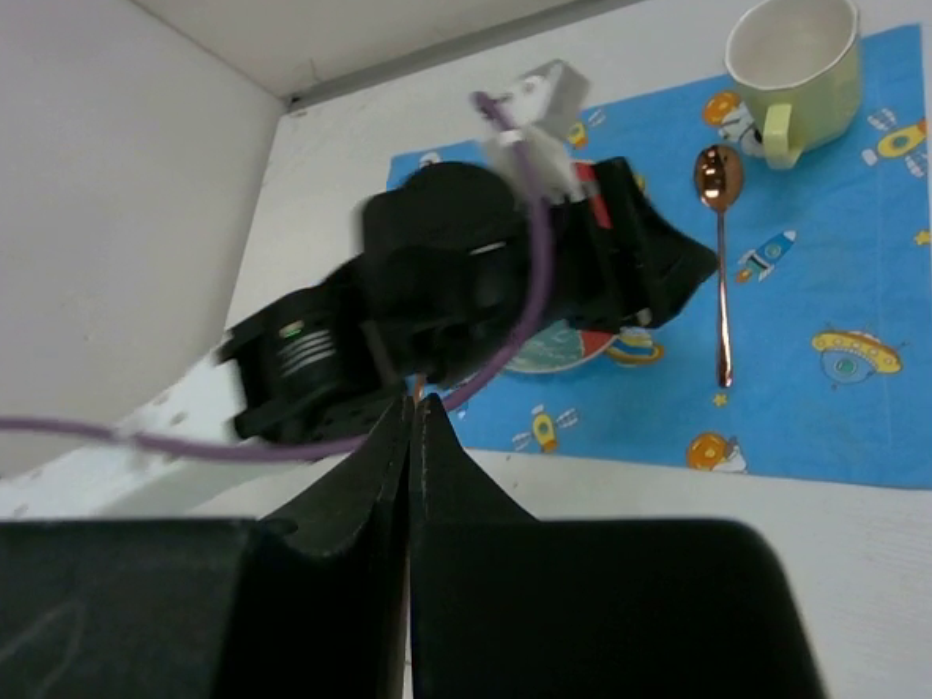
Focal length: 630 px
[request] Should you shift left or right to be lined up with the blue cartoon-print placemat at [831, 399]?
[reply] Right
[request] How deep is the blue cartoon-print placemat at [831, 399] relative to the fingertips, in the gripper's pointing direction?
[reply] Approx. 6.4 inches
